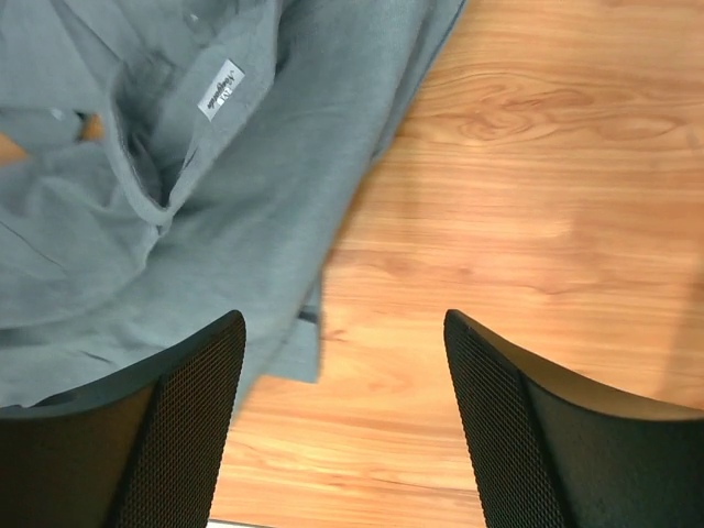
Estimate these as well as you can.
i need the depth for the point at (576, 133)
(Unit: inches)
10.6 in
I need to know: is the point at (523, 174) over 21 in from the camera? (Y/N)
N
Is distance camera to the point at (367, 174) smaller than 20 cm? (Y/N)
N
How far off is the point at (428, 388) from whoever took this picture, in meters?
0.333 m
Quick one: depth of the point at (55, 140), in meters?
0.321 m
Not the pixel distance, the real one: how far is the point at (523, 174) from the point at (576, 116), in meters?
0.047 m
